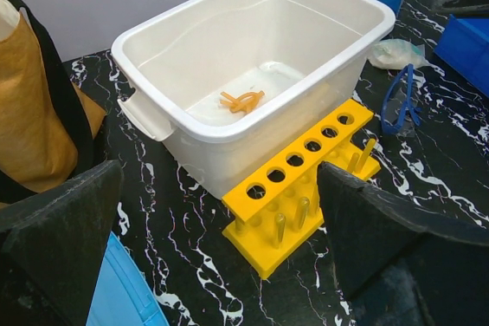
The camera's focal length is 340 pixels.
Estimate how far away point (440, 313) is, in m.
0.069
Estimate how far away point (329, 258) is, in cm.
41.0
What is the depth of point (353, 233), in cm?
10.9
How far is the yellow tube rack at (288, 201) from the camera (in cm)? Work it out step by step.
True size ≈ 24.3 cm
Edges: (236, 246), (372, 114)
Apparent size = √((372 - 236)² + (246 - 114)²) = 190 px
Distance from the camera = focal length × true size / apparent size = 340 × 24.3 / 190 = 43.5 cm
